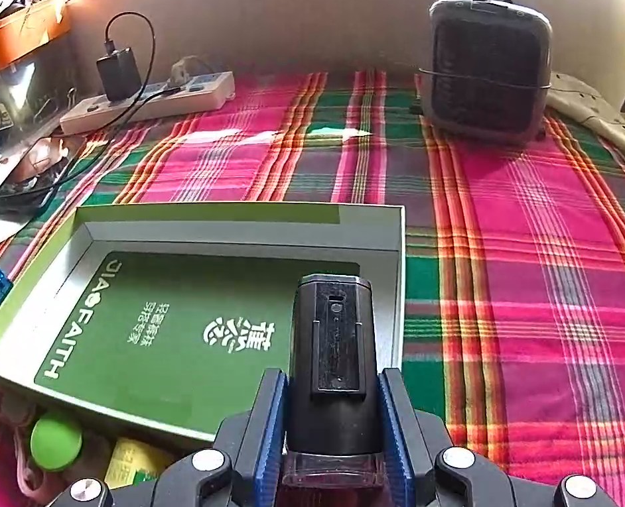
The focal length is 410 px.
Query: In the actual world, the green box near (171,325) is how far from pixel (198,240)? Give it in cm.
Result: roughly 6.9 cm
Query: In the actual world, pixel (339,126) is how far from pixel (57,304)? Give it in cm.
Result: roughly 29.8 cm
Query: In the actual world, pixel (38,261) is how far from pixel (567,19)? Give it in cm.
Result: roughly 63.1 cm
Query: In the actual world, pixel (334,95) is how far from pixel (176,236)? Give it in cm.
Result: roughly 28.0 cm
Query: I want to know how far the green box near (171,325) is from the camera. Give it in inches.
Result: roughly 8.9 in
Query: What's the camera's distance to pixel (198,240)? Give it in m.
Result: roughly 0.274 m
